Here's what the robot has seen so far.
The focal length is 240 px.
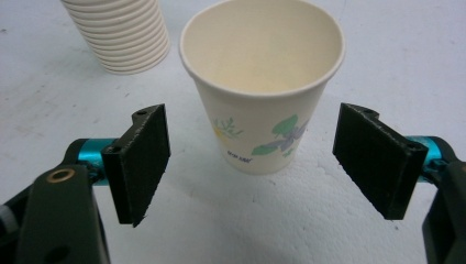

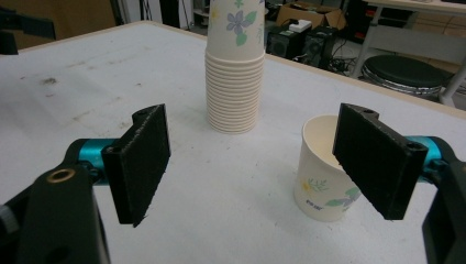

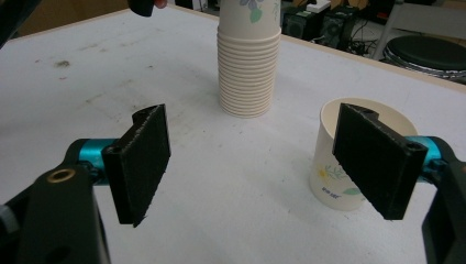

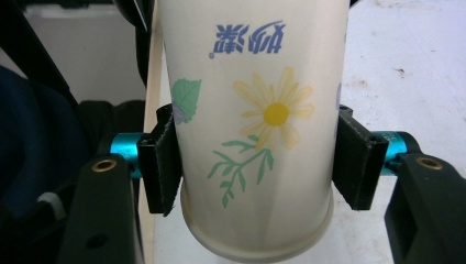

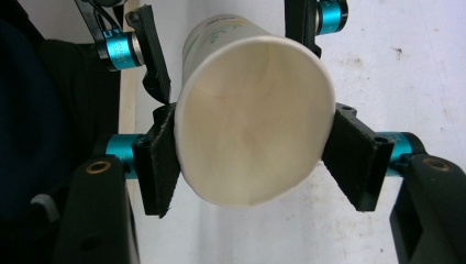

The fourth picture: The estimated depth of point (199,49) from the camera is 6.6 cm.
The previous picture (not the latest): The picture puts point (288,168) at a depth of 7.6 cm.
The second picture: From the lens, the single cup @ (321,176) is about 18.6 cm away.
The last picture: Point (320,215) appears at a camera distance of 19.6 cm.
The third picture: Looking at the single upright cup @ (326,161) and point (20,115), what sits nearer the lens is the single upright cup @ (326,161).
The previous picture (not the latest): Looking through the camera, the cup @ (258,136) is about 7.2 cm away.
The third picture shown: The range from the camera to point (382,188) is 8.0 cm.
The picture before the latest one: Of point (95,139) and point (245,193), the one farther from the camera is point (95,139).
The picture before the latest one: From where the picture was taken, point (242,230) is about 8.2 cm away.
